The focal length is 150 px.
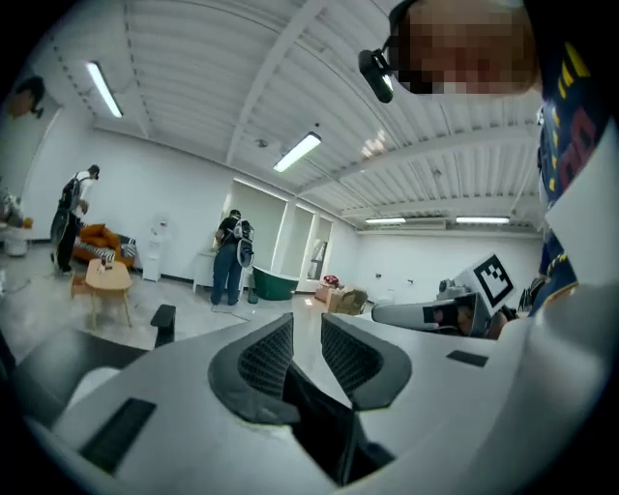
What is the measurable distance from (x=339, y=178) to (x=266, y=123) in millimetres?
1636

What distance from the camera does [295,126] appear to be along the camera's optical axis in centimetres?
179.9

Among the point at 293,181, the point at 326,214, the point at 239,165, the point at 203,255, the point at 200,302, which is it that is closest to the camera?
the point at 200,302

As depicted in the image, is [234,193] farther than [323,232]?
No

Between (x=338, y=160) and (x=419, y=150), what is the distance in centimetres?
138.1

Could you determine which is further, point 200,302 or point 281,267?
point 281,267

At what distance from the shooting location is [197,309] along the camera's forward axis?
180.5cm

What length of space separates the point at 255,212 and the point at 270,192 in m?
0.665

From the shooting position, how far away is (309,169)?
2.935m

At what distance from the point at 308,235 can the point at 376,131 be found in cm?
347.1

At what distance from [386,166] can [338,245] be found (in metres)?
3.610

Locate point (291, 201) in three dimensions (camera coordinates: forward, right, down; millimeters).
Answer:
(4162, -474, -1283)

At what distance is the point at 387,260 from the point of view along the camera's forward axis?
16.125 feet

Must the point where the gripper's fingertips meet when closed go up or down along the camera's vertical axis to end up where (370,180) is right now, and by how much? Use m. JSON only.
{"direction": "up", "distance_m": 1.424}

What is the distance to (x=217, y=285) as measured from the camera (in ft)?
7.195

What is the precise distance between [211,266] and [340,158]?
10.442ft

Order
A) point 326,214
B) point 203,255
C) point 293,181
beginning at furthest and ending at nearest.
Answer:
point 326,214 > point 293,181 > point 203,255

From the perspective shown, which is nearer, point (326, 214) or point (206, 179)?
point (206, 179)

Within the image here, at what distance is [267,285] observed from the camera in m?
3.127

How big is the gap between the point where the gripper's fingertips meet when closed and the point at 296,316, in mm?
2912

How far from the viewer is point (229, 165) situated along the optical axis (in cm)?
278.2

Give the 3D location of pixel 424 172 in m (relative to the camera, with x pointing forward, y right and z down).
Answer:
(2.009, 2.042, -1.280)

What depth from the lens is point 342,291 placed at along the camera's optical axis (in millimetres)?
3277

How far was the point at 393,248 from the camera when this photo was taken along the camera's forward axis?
483.7 centimetres

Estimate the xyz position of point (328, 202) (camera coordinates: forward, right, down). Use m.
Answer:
(4.535, 0.656, -1.368)

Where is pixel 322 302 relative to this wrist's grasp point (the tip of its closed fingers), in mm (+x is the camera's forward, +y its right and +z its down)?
(3957, 420, 1604)

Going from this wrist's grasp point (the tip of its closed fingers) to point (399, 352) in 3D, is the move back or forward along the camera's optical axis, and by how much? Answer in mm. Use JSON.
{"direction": "back", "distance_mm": 61}
